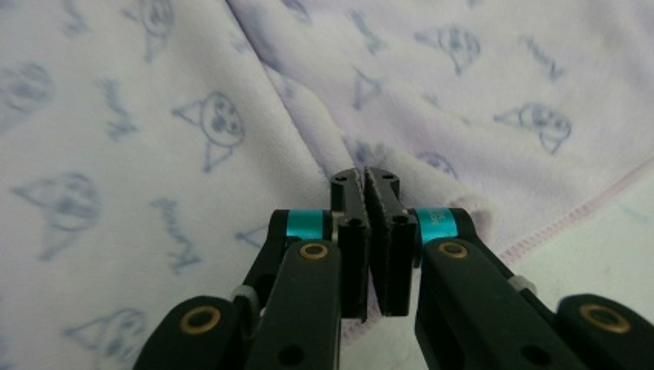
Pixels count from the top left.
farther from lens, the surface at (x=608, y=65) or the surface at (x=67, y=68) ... The surface at (x=608, y=65).
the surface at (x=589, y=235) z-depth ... 12.8 centimetres.
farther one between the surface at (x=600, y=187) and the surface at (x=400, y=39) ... The surface at (x=400, y=39).
